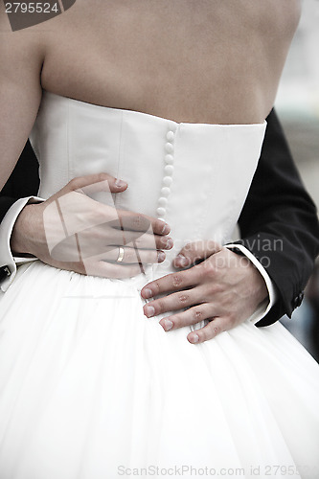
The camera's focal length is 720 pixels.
Operator: distance from camera to the spot at (188,327) in cm? Reply in plain English.
Robot: Its depth is about 84.4 cm.
Operator: Estimate the camera's range to the white corset bodice located at (151,163). Report lengths in cm. Reply in plain English.
Robot: Looks like 84.8 cm.
Operator: Distance from the white shirt cuff located at (267,282) to the spot at (63,118) in cm? Reply in plain English.
Robot: About 31.9 cm apart.
Operator: What is the depth value of the white shirt cuff located at (267,282) in cm? Reply in plain English.
Robot: That's 89.9 cm.
Operator: depth from camera for the row of covered buttons located at (167,172)
Report lengths in cm. Reply in plain English.
Robot: That's 85.4 cm.
Operator: Please report the distance between the lens and the spot at (180,171). Report lengths in cm. Reply in plain English.
Robot: Estimated at 85.8 cm.
